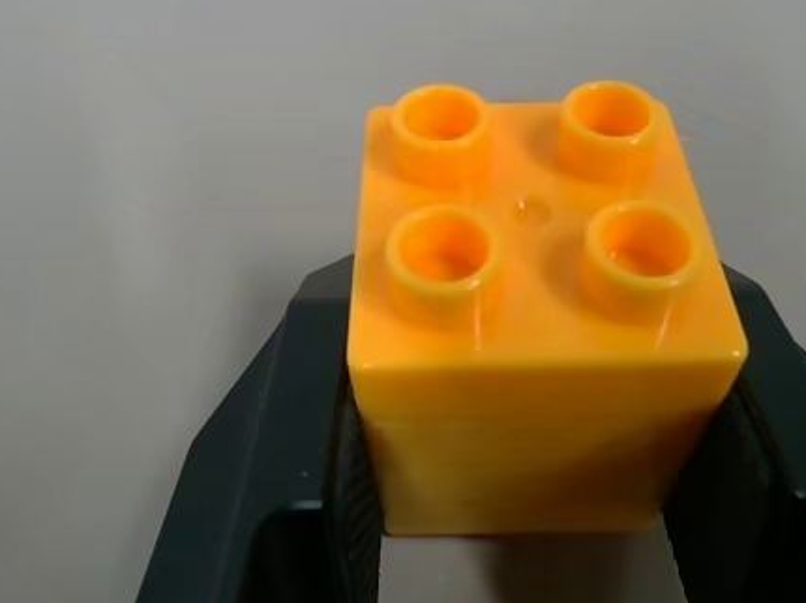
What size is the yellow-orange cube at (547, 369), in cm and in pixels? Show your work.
Physical span: about 4.7 cm
Opposite edges: (541, 103), (551, 530)
Span in pixels = sqrt((551 - 541)^2 + (530 - 103)^2) = 427 px
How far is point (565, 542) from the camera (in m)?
0.081
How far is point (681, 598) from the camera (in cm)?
7.8
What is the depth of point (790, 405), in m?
0.063
